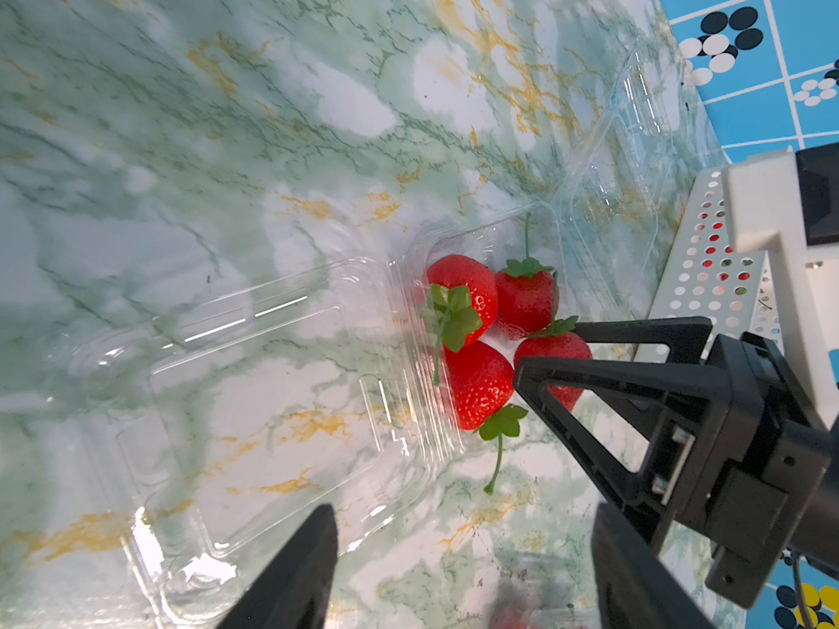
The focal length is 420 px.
Estimate the sideways and vertical offset of the red strawberry @ (476,272) from the gripper's line of sight.
Answer:
0.9cm to the right, 0.7cm up
Sideways adjustment for the three-berry container @ (257,406)?
Answer:
7.4cm to the left
How far ahead along the tool axis is the three-berry container @ (257,406) from the TCP?
Answer:
6.1cm
How much approach distance remains between the fingertips and the red strawberry @ (476,272)?
Answer:
11.4cm
